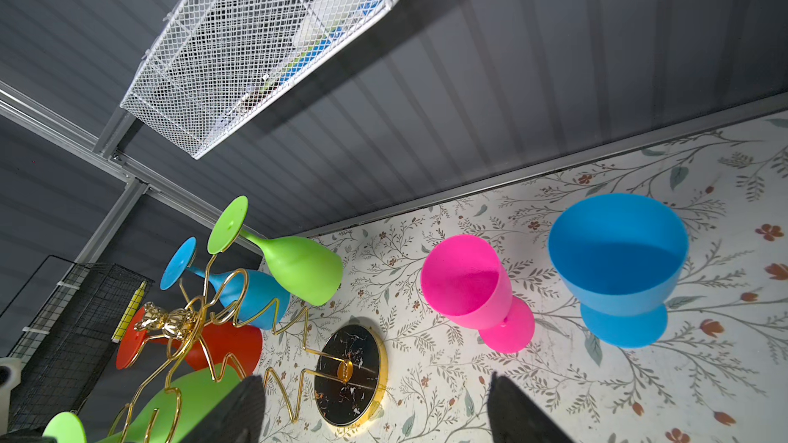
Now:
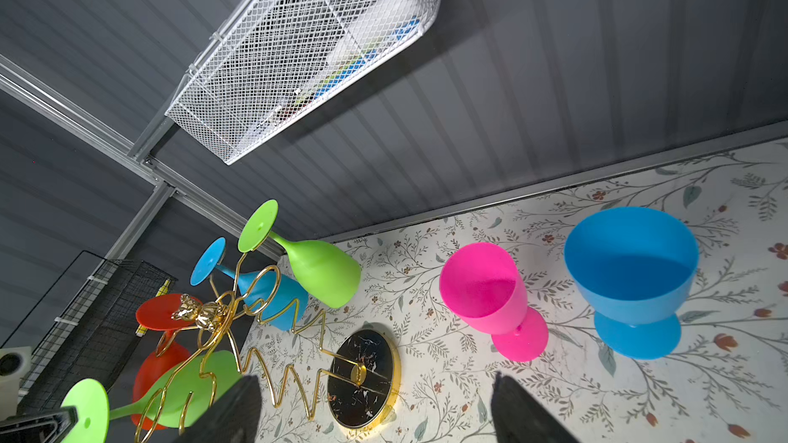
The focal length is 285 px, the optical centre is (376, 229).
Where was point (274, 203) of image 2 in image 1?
[244, 200]
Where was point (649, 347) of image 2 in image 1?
[636, 336]
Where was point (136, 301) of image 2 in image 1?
[111, 305]
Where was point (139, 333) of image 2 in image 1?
[115, 339]
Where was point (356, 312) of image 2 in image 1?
[343, 306]
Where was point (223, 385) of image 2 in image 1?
[201, 396]
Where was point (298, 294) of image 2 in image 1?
[277, 293]
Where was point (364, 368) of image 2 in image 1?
[350, 364]
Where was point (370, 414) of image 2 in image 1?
[357, 411]
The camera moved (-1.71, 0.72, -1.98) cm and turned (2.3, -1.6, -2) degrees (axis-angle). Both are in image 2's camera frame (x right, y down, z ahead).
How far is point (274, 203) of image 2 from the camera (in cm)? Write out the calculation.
In image 1: (244, 200)
Lens distortion: small
Corrected for the turn = (244, 200) rotated by (-2.3, 1.6, 2) degrees = (255, 207)
Disparity in x = 255 - 274 = -19 px
Pixels from centre = 255 - 376 = -121 px
Depth = (focal length * move right - pixels from centre * move ahead) / disparity = (285 * (-1.71) - (-121) * (-1.98)) / (-19) = (-487.35 - 239.58) / (-19) = -726.93 / (-19) = 38.3 cm
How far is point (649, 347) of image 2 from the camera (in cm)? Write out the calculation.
In image 1: (636, 336)
Lens distortion: small
Corrected for the turn = (636, 336) rotated by (-2.3, 1.6, 2) degrees = (651, 362)
Disparity in y = 362 - 347 = 15 px
Pixels from centre = 362 - 229 = 133 px
Depth = (focal length * move down - pixels from centre * move ahead) / disparity = (285 * 0.72 - 133 * (-1.98)) / 15 = (205.2 - (-263.34)) / 15 = 468.54 / 15 = 31.2 cm
